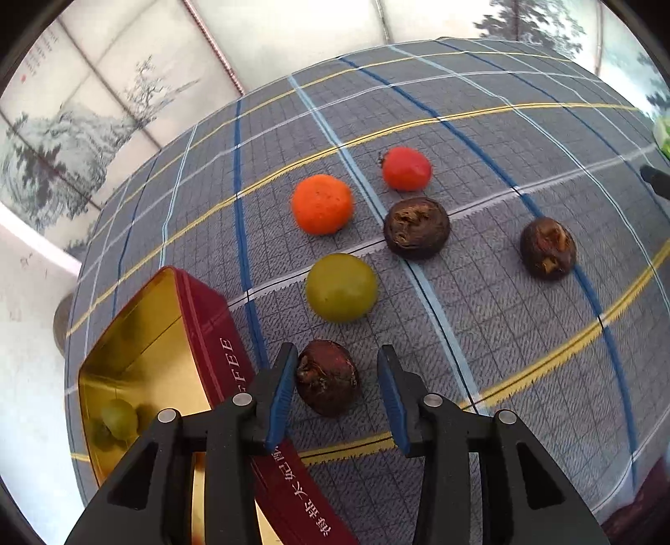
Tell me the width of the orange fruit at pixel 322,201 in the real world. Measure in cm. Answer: The orange fruit at pixel 322,201: about 3.8 centimeters.
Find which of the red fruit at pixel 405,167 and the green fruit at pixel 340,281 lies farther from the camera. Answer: The red fruit is the farther one.
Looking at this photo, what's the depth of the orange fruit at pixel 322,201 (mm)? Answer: Close to 149 millimeters.
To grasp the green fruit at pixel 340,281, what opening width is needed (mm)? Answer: Approximately 35 millimeters.
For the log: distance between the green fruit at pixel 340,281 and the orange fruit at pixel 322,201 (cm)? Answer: Just about 5.7 centimeters.
